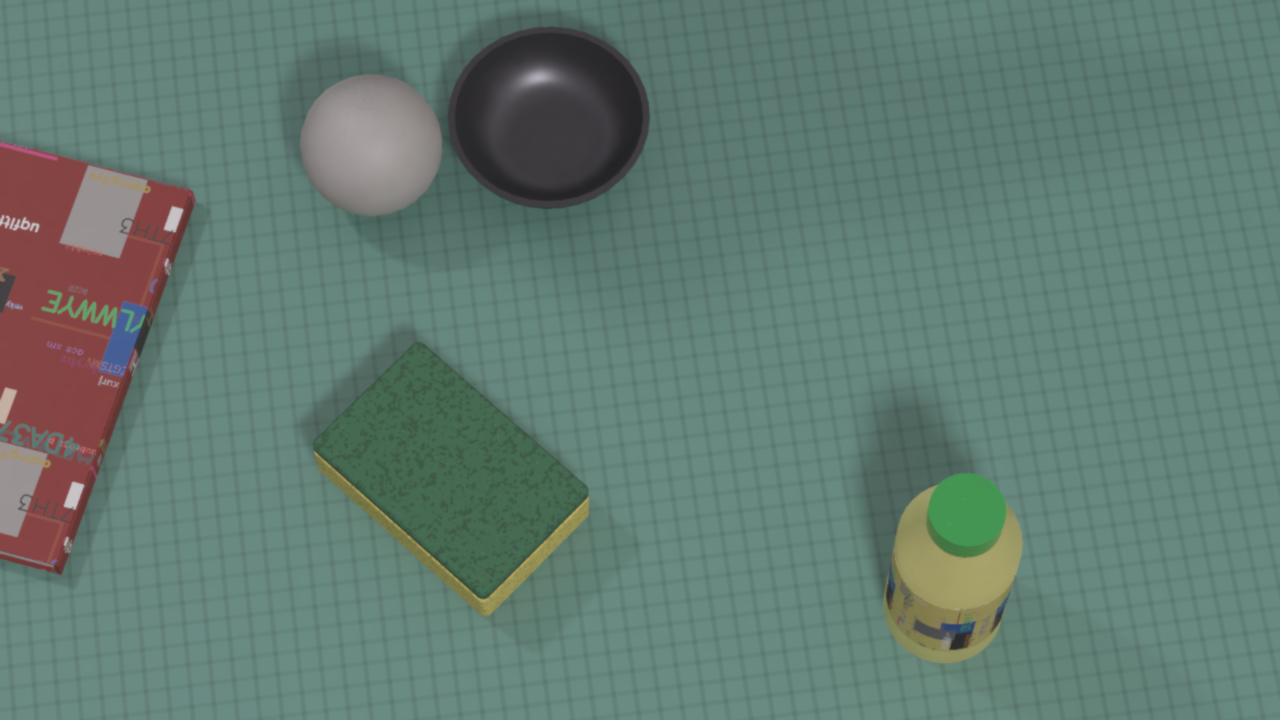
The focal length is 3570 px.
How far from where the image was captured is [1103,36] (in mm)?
1581

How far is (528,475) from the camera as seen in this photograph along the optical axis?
4.821 ft

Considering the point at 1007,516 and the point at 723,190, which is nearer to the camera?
the point at 1007,516

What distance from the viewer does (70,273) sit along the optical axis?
152.2cm

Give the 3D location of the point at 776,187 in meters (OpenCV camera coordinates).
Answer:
(0.059, -0.075, 1.552)

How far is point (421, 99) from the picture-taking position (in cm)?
151.7

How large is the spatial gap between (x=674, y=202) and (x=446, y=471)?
0.168 meters

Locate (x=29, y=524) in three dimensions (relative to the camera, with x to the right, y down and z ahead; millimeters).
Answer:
(-253, 68, 1478)

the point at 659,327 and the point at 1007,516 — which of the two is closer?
the point at 1007,516

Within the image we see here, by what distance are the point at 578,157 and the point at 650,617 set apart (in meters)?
0.211

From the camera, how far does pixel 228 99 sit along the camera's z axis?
5.143 feet

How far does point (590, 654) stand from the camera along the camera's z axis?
1.469 meters

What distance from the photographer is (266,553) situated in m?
1.486

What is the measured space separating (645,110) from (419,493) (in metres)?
0.200

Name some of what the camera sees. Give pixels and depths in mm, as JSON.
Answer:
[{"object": "bottle", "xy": [952, 569], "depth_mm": 1386}, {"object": "bowl", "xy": [548, 117], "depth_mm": 1560}]

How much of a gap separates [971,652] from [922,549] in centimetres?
9.0

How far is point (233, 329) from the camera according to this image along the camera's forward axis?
1.525 metres
